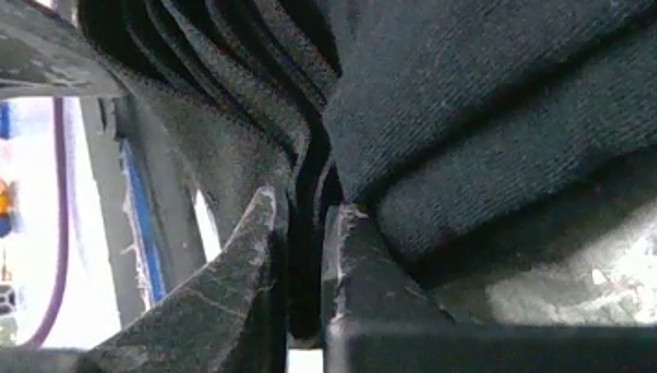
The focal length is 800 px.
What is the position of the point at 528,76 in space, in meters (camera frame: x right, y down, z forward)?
(0.025, -0.013, 0.096)

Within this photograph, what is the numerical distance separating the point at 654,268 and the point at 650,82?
1.05 inches

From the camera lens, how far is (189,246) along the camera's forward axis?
0.880 ft

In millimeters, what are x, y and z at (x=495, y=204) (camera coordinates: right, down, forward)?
(22, 2, 107)

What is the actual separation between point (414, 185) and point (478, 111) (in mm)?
19

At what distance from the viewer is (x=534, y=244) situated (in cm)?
11.8

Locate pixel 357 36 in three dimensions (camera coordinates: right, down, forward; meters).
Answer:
(0.005, -0.025, 0.132)

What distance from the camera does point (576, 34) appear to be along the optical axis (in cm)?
8.9

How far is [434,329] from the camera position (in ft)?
0.12

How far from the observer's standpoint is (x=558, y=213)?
0.11 m

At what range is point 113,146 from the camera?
34.9 centimetres

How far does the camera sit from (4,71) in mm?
177

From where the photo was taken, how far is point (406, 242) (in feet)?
0.41

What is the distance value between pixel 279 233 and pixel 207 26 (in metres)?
0.06

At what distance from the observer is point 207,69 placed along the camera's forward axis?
16.5 cm

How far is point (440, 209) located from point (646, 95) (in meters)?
0.04

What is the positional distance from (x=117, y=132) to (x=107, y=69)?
16.9 centimetres

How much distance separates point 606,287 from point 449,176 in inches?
1.01
